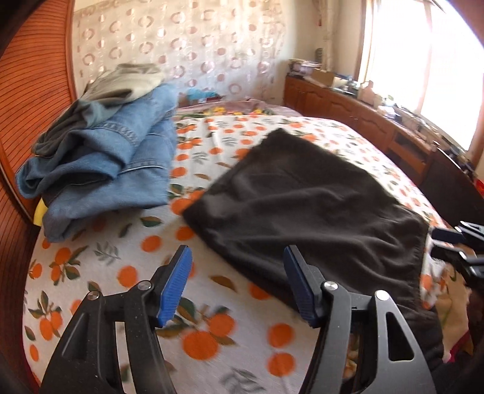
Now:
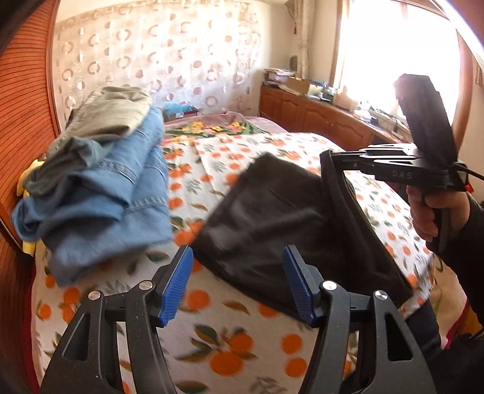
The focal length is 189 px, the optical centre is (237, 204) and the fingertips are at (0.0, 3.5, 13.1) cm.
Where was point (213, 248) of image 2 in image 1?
[207, 215]
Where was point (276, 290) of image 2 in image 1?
[272, 271]
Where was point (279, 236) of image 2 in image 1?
[283, 212]
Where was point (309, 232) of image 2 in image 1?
[318, 212]
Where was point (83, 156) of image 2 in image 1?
[85, 116]
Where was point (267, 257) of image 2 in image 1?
[267, 232]
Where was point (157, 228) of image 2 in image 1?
[151, 189]
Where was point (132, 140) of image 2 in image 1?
[138, 106]
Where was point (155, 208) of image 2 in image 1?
[151, 170]
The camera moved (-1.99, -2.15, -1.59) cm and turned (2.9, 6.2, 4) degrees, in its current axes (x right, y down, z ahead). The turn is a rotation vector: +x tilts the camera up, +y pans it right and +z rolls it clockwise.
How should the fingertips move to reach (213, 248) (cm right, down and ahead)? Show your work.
Same point in image 1: (207, 215)
Lens distortion: small
Without the rotation = (207, 215) rotated by (-2.9, -6.2, -4) degrees = (187, 228)
Shift in x = 187 - 213 = -26 px
Pixels from centre = 187 - 237 = -50 px
Depth = (focal length * move right - pixels from centre * move ahead) / shift = (189 * (-1.99) - (-50) * (-1.59)) / (-26) = (-376.11 - 79.5) / (-26) = -455.61 / (-26) = 17.5 cm
Right of the camera = (x - centre x) * depth / focal length = (213 - 237) * 17.5 / 189 = -2.2 cm
Down from the camera = (y - centre y) * depth / focal length = (248 - 204) * 17.5 / 189 = 4.1 cm
Offset = (right, down, depth) - fingertips = (-2.2, 4.1, 17.5) - (0.0, 3.5, 13.1) = (-2.2, 0.6, 4.4) cm
Between the fingers? no
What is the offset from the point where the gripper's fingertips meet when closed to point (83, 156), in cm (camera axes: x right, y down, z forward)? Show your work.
Same point in image 1: (85, 116)
Lens distortion: too large to triangulate
Estimated depth: about 11.2 cm
Right of the camera: about -12.7 cm
Down from the camera: about -3.9 cm
Offset = (right, down, depth) - fingertips = (-12.7, -3.9, 11.2) - (0.0, 3.5, 13.1) = (-12.7, -7.4, -1.9) cm
Between the fingers? no
